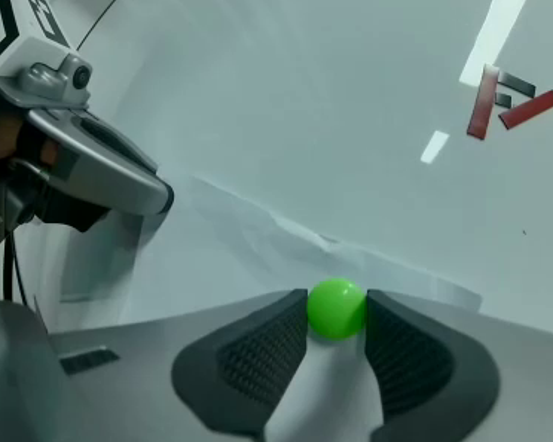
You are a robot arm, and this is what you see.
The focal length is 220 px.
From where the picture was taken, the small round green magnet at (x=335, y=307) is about 0.114 m away.
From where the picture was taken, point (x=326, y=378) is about 0.105 m away.
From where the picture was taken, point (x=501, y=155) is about 0.075 m away.
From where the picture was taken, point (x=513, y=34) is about 0.064 m away.
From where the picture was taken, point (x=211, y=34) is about 0.181 m away.
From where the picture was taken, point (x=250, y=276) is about 0.129 m away.
